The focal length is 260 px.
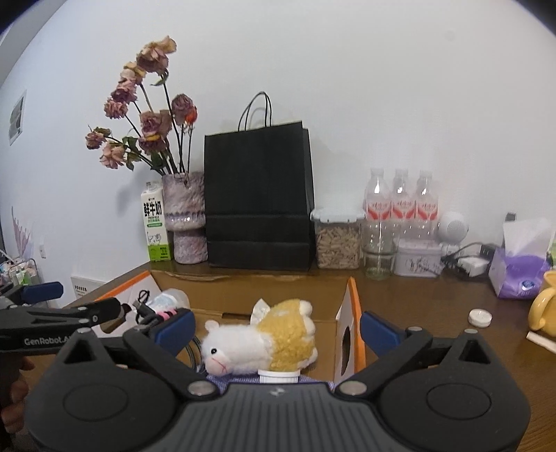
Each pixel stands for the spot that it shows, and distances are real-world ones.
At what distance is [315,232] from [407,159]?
30.5 cm

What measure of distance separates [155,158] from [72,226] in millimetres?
773

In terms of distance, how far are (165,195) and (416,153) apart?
652 mm

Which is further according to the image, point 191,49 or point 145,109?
point 145,109

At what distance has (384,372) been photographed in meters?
0.06

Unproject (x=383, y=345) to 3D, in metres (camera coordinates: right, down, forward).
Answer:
(0.046, 0.041, 0.101)

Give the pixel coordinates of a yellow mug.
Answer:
[544, 309]

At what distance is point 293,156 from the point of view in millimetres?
521

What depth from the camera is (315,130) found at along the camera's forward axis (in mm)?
599

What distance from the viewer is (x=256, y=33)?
54.7cm

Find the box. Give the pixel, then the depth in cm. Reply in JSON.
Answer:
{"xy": [250, 288], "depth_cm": 37.1}

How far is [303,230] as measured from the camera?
0.56 meters

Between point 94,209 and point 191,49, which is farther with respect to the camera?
point 94,209

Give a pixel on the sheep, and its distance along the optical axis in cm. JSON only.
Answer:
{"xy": [263, 341], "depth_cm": 23.4}

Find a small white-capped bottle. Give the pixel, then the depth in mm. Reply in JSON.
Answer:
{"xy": [278, 376], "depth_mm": 221}

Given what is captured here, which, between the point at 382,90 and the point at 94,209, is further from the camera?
the point at 94,209

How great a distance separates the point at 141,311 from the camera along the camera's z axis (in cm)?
26.5

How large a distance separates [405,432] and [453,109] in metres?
0.74

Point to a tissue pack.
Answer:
[521,267]

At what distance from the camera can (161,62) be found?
1.214ft

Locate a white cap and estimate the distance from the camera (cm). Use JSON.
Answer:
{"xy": [480, 316], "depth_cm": 29.7}

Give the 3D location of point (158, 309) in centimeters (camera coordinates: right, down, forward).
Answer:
(-14.7, 7.3, 28.8)

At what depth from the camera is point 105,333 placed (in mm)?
276
